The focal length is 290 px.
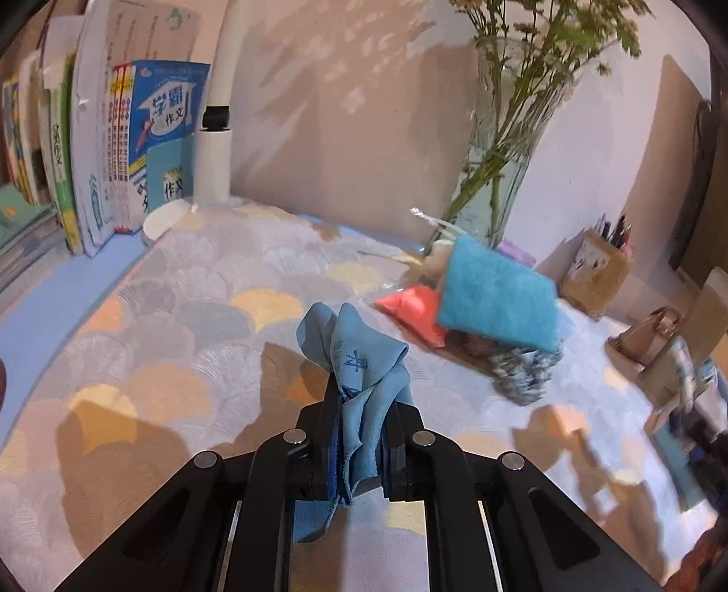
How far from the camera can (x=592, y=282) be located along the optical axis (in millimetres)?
323

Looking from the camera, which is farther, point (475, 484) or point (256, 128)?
point (256, 128)

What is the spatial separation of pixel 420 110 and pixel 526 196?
0.178m

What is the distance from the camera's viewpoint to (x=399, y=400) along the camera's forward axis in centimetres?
9.9

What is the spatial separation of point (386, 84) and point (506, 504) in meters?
0.377

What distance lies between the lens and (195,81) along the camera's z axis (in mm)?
243

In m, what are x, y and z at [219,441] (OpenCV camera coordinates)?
(-0.067, 0.068, 0.112)

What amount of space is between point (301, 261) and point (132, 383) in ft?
0.575

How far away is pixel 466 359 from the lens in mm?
211

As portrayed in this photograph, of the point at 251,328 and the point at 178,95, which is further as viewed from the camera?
the point at 178,95

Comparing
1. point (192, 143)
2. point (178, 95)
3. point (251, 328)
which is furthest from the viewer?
point (192, 143)

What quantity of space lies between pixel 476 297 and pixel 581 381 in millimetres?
169

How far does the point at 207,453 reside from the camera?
6.3cm

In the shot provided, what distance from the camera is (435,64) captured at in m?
0.260

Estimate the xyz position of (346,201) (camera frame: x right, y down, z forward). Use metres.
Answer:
(-0.022, -0.125, 0.373)

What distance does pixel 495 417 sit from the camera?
0.561 ft

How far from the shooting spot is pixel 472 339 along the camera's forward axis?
0.213 meters
